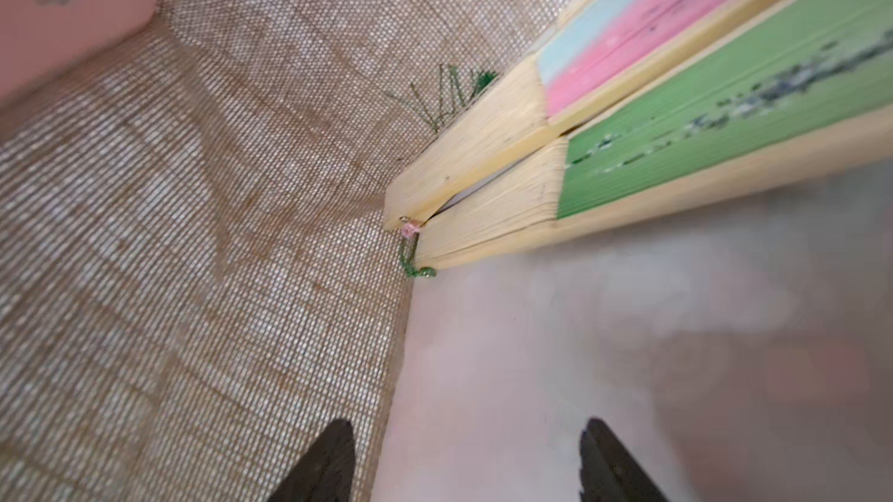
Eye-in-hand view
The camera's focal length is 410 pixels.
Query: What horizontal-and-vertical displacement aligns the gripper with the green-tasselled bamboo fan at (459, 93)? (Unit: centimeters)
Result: 0.4 cm left, 4.8 cm up
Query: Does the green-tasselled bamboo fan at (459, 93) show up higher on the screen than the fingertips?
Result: yes
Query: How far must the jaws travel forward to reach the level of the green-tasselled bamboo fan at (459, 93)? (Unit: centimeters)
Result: roughly 14.3 cm
